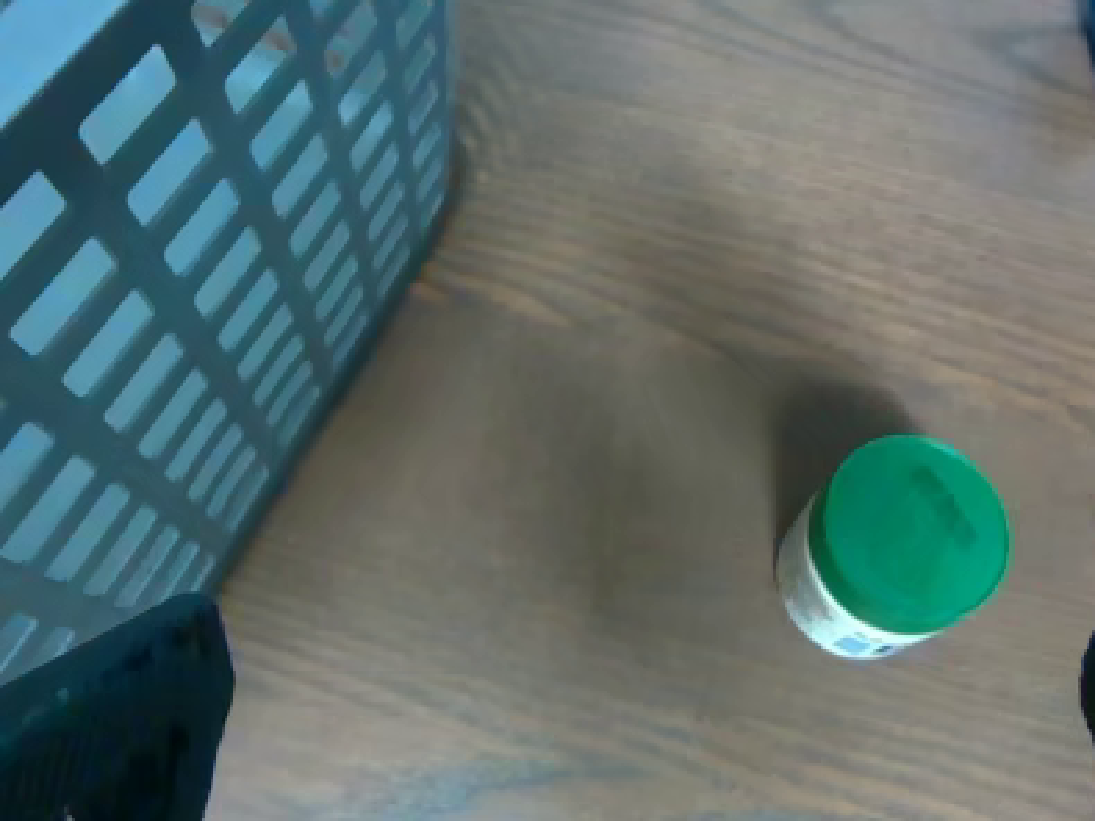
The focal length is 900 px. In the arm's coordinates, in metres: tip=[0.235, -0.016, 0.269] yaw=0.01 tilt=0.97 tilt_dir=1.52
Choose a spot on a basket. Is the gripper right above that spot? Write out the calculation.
Basket: pixel (98, 267)
Spot straight below the gripper: (578, 777)
Offset right in the picture: about -0.112 m
Offset up in the picture: about 0.088 m
Picture right, in the arm's axes = (cos(yaw), sin(yaw)) = (cos(0.01), sin(0.01)) = (1.000, 0.010)
Picture up, in the arm's axes = (-sin(yaw), cos(yaw)) = (-0.010, 1.000)
Move = offset right * picture right + offset up * picture up = -0.112 * (1.000, 0.010) + 0.088 * (-0.010, 1.000) = (-0.113, 0.087) m
Target = tip + move = (0.235, -0.016) + (-0.113, 0.087) = (0.122, 0.071) m
Distance to move = sqrt((-0.113)^2 + 0.087^2) = 0.143 m
Lined up (within 0.02 m)? 0.143 >= 0.02, so no
